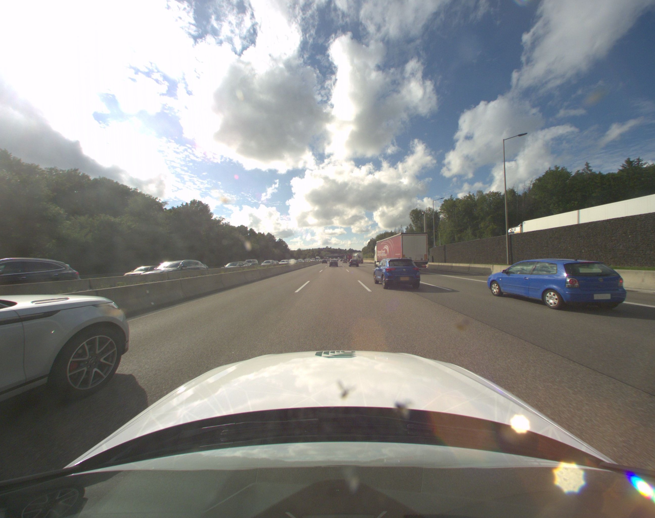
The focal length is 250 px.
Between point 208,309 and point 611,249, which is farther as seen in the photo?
point 611,249

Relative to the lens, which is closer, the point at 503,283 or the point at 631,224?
the point at 503,283

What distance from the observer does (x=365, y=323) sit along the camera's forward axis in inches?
230

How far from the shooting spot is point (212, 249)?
6763 cm

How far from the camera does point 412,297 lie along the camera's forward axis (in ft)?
31.1

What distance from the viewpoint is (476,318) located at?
6.05m

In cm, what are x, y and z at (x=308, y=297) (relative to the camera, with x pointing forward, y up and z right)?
(987, -159, -93)

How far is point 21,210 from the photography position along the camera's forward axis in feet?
89.3

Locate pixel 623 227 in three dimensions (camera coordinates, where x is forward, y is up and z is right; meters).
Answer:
(14.14, 1.71, 16.80)

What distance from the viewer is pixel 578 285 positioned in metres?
6.28

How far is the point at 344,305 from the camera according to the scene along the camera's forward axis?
26.1 feet

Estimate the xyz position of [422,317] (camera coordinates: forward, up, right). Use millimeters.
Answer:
(6289, -1510, 2326)

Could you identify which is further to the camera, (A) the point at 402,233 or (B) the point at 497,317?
(A) the point at 402,233

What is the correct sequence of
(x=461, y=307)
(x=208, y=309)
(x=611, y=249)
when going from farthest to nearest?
1. (x=611, y=249)
2. (x=208, y=309)
3. (x=461, y=307)

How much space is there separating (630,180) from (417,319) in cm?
10468

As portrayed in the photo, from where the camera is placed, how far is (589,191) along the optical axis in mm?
71504

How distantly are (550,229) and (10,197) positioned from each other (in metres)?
54.4

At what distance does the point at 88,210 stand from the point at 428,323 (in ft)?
241

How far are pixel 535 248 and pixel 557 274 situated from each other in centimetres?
1707

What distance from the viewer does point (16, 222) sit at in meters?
26.2

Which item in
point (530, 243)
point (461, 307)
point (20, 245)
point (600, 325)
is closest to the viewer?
point (600, 325)

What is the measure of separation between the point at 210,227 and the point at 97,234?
3038 cm

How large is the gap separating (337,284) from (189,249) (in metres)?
56.0
